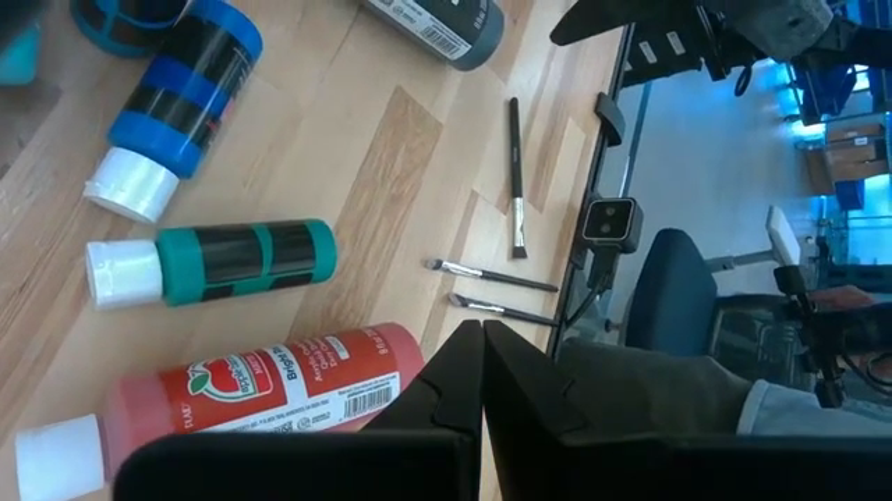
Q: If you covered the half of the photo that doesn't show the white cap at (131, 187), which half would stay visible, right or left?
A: Left
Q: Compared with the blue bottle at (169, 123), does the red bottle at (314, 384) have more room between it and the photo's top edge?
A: Yes
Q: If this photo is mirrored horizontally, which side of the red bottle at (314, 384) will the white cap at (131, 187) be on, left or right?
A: Right
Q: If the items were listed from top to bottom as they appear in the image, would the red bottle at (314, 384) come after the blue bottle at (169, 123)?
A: Yes
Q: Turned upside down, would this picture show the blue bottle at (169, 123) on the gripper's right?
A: Yes
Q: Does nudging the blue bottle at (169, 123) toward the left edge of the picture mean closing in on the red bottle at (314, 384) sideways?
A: No
